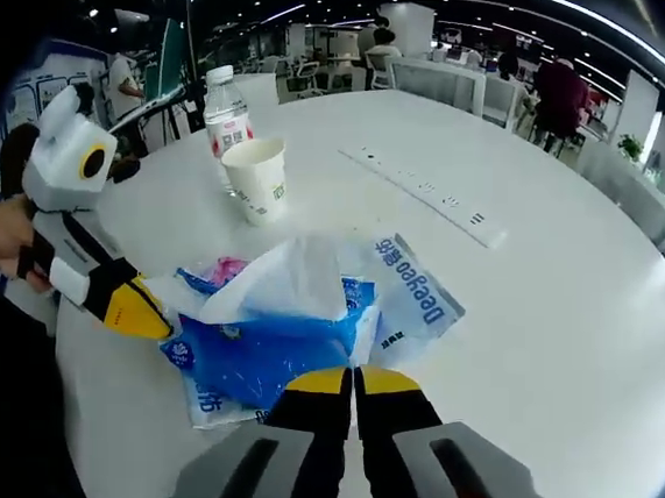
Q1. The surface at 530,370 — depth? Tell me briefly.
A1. Close to 15.1 centimetres.

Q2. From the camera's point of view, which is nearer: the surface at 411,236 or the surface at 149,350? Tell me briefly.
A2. Closer: the surface at 149,350

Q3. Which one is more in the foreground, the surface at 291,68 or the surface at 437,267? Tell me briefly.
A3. The surface at 437,267 is closest.

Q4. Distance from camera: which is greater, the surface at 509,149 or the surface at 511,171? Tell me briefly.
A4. That's the surface at 509,149.

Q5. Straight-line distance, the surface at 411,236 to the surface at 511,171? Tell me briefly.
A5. Just about 35.2 centimetres.

